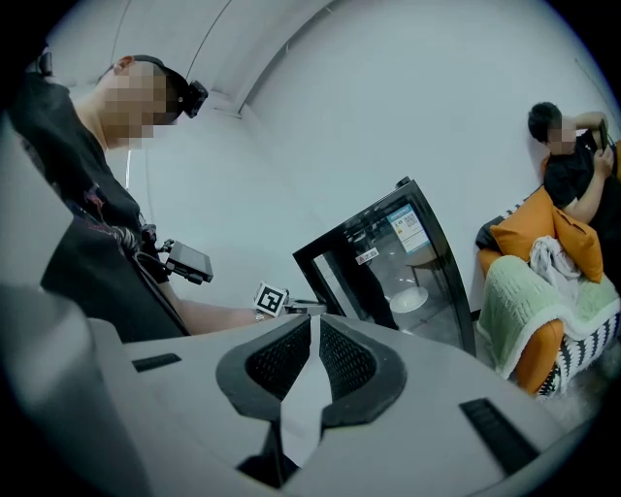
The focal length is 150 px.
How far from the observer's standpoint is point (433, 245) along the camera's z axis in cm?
30.5

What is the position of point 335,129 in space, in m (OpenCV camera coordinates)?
(0.180, -0.783, 0.851)

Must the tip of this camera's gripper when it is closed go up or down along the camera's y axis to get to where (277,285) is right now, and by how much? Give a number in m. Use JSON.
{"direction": "down", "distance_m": 0.173}

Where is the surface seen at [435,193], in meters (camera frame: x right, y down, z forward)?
(0.689, -0.270, 0.629)

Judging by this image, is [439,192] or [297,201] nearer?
[439,192]

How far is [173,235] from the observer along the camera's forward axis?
52.2 cm

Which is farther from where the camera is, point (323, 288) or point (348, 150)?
point (348, 150)

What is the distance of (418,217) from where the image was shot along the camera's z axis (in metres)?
0.311

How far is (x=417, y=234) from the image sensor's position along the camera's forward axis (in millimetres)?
323

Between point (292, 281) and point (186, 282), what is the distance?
0.524 m

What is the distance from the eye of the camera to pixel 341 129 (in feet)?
2.722

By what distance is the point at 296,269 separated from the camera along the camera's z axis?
86.3cm

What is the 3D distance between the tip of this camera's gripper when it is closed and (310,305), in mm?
290

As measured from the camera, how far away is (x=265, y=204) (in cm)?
93.7

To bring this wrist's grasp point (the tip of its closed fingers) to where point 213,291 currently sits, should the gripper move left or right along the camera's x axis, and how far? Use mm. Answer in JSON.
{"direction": "left", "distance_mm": 402}

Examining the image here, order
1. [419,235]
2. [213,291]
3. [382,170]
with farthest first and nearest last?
[382,170] > [213,291] > [419,235]

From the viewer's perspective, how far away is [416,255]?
1.117 feet

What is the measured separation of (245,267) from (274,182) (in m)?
0.727

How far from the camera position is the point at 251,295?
642 millimetres

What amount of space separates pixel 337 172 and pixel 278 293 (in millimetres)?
868

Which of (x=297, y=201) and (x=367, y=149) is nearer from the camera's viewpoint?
(x=367, y=149)

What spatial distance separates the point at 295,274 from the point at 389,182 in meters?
0.778

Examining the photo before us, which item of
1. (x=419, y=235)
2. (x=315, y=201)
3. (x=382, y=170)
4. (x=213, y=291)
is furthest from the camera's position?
(x=315, y=201)

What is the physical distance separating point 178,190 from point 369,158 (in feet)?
3.649

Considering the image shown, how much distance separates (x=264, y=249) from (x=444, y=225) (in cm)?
101.6

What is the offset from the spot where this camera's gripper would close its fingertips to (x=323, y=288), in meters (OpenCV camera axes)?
(0.049, 0.078, 0.299)

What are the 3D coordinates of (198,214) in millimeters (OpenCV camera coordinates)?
(-566, -149, 636)
